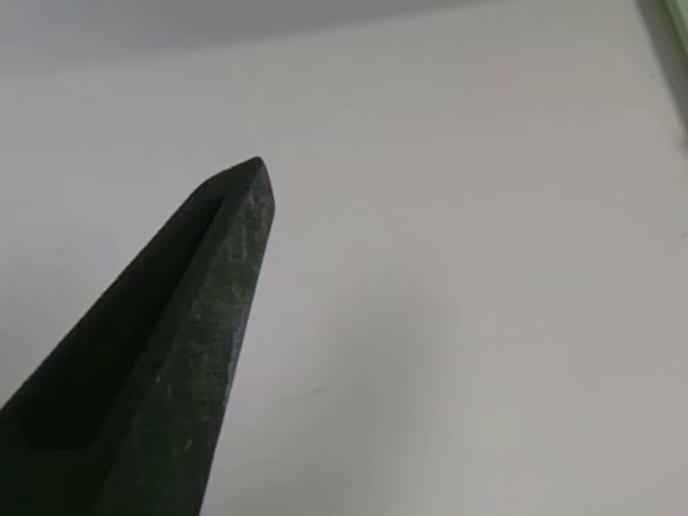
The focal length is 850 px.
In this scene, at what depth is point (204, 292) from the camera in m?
0.102

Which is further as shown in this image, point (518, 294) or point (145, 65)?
point (145, 65)

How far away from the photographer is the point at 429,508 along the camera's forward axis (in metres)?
0.239

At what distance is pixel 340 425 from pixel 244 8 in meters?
0.153

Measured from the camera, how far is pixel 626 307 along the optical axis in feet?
0.834

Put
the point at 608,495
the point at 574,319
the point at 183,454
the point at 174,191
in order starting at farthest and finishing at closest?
1. the point at 174,191
2. the point at 574,319
3. the point at 608,495
4. the point at 183,454

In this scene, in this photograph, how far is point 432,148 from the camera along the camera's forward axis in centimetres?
28.2

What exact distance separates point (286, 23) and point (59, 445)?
0.246m

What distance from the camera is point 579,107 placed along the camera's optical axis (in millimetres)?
282

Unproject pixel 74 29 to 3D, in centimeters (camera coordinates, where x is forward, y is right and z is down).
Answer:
(31.2, -9.0, -7.9)

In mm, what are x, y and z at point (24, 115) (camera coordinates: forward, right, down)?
(301, -102, -47)

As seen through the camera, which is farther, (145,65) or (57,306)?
(145,65)

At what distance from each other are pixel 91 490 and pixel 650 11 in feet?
0.917

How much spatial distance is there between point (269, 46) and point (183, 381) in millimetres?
225

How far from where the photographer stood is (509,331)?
0.256 m

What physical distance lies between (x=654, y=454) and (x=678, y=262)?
0.062 m

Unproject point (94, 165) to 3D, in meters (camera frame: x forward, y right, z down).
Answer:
(0.291, -0.077, -0.030)

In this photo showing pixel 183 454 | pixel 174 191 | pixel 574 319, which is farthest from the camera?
pixel 174 191

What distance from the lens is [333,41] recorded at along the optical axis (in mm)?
302

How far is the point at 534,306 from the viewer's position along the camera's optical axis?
25.7 centimetres

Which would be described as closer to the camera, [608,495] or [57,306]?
[608,495]

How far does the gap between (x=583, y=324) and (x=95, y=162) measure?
6.45 inches

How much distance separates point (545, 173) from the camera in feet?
0.901
